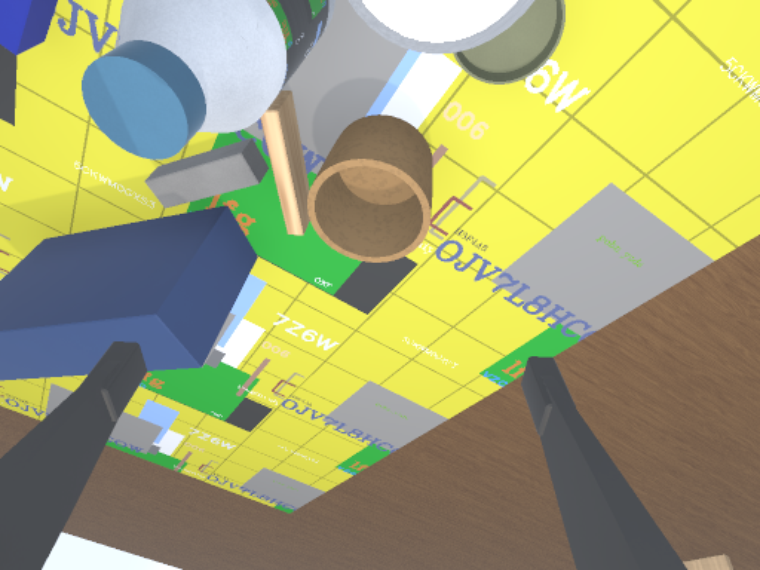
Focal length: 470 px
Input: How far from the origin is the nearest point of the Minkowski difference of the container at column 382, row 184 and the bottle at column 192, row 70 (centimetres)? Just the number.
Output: 4
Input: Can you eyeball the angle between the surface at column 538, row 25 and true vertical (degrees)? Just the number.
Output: 90
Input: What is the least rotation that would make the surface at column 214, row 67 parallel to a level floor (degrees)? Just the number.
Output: 63
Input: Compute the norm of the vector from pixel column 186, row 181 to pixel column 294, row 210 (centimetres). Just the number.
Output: 7
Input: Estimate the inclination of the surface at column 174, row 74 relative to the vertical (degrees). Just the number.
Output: 0
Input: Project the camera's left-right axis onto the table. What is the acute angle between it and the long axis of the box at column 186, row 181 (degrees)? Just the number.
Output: 20
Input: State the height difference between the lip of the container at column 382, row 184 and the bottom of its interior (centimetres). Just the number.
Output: 5
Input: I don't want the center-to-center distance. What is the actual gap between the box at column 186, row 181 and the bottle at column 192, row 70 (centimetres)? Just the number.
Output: 6
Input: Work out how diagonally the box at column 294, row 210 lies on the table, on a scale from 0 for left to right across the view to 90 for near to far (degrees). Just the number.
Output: 87
